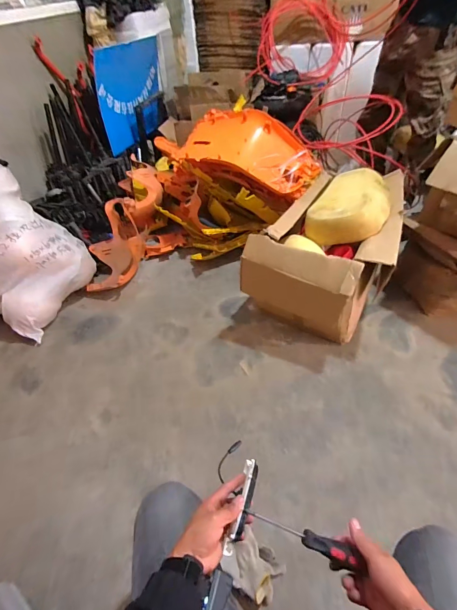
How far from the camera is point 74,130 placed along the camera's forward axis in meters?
1.602

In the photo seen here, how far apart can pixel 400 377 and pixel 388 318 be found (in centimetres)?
31.2

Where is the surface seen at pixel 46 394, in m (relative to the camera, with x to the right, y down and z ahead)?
(-0.679, 0.335, 1.179)

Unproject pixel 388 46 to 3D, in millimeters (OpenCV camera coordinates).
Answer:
(809, -1308, 1593)

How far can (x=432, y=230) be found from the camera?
1200 mm

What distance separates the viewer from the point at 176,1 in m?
2.110

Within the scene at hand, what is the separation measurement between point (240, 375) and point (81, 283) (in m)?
0.855

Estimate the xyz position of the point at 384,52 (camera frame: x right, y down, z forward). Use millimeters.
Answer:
(800, -1291, 1611)

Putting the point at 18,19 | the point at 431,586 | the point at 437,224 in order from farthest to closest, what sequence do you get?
the point at 18,19 > the point at 437,224 > the point at 431,586

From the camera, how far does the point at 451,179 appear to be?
1008 mm

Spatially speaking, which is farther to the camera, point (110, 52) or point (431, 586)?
point (110, 52)

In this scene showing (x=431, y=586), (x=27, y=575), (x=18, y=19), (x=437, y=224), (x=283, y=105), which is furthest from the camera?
(x=283, y=105)

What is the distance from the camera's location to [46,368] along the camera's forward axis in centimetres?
125.8

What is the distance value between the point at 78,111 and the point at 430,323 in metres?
2.010

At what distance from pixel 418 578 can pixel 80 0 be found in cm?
257.7

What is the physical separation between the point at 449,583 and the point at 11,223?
1510mm

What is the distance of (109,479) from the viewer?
97.3cm

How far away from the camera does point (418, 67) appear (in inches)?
60.25

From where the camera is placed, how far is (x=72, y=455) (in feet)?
3.208

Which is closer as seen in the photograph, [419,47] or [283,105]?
[419,47]

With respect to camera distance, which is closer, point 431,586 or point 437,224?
point 431,586

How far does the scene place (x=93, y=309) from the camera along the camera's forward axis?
1.482 meters

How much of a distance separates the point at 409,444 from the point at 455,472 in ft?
0.425
